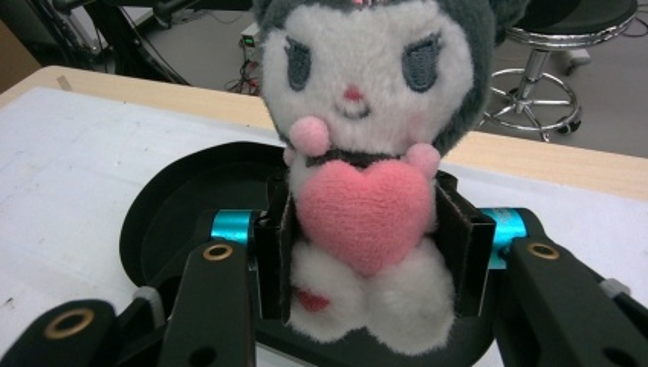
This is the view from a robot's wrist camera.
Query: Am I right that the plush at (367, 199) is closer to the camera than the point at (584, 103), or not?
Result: Yes.
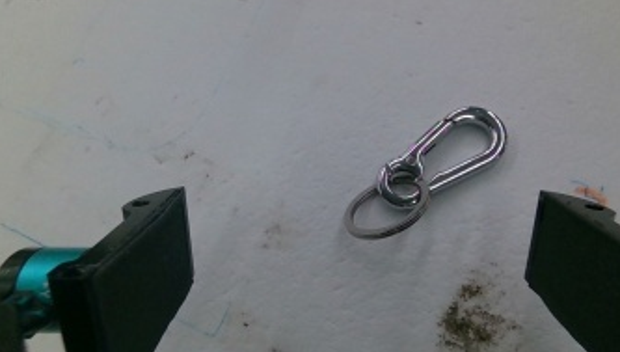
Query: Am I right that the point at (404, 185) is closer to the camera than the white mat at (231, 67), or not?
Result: Yes.
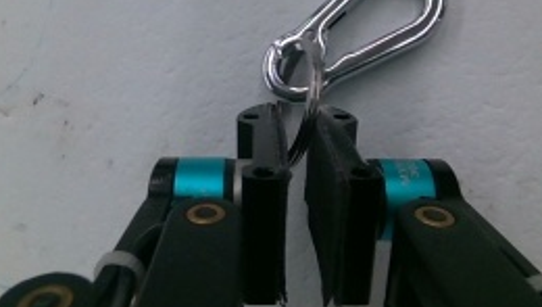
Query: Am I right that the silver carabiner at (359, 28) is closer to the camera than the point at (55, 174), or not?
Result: Yes.
